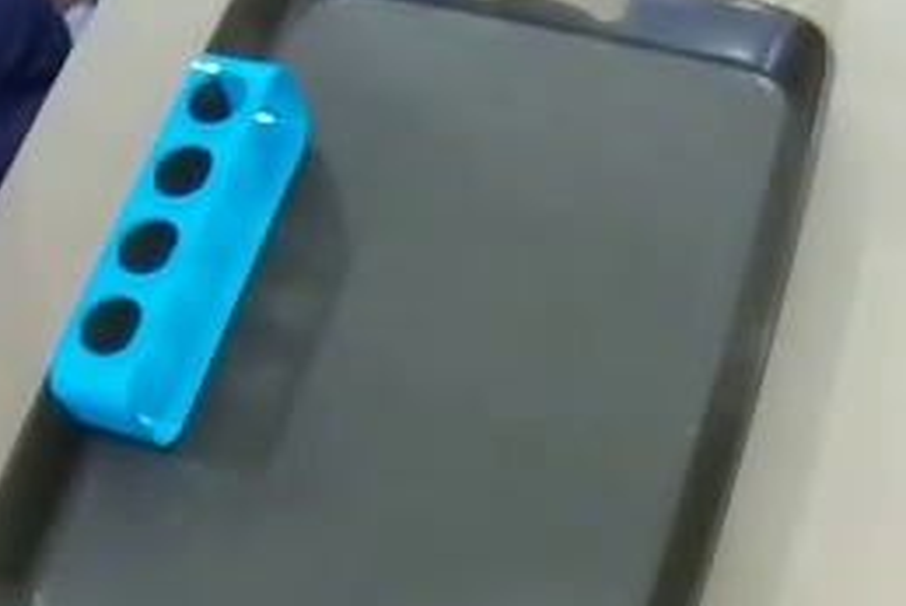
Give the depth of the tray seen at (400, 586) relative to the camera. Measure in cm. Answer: Its depth is about 50.4cm.
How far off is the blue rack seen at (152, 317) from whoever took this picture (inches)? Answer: Somewhere near 20.0in.
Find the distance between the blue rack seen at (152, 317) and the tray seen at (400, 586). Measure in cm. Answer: ~14.7cm
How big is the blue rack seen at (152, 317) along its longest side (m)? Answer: Around 0.172m, longest side.
